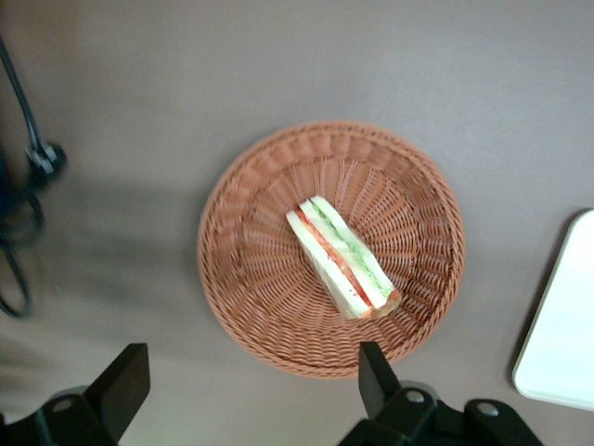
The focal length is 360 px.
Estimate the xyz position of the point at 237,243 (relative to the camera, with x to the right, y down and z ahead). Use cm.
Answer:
(-7.5, 1.9, 43.3)

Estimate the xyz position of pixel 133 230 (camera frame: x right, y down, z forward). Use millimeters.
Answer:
(-206, 4, 444)

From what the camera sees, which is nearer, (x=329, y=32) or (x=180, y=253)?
(x=329, y=32)

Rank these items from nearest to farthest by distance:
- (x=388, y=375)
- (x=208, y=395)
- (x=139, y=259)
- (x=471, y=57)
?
(x=388, y=375), (x=471, y=57), (x=139, y=259), (x=208, y=395)

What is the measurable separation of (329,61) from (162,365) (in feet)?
1.445

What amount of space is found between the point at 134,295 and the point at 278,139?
0.910ft

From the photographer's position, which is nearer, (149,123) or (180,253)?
(149,123)

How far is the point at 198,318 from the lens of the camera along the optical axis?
47.1 centimetres

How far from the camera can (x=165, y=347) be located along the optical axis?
48.0cm

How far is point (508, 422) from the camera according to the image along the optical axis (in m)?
0.093

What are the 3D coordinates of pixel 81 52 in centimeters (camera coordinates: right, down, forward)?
(-24.3, -19.5, 39.8)

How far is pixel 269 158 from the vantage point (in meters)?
0.388

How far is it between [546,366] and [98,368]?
609mm

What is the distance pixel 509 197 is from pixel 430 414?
415 millimetres

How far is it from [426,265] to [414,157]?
137mm

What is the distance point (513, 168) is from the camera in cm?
43.1

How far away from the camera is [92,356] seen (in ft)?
1.584

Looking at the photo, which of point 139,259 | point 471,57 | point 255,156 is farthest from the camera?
point 139,259

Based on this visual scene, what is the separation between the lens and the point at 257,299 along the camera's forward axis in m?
0.454

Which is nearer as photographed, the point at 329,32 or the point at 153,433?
the point at 329,32

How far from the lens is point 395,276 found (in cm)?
44.6

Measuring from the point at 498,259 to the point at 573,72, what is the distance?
23.0cm

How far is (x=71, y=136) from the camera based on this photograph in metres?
0.419
